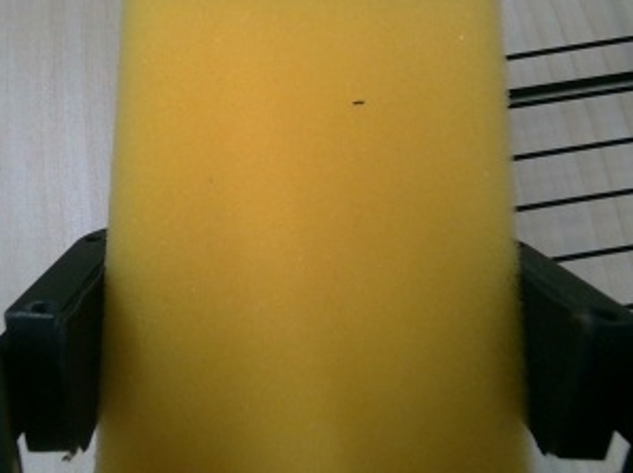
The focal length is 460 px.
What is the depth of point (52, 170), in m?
0.19
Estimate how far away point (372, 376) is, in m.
0.07
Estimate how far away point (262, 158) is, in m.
0.07
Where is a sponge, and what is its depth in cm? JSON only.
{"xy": [311, 228], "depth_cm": 7.3}
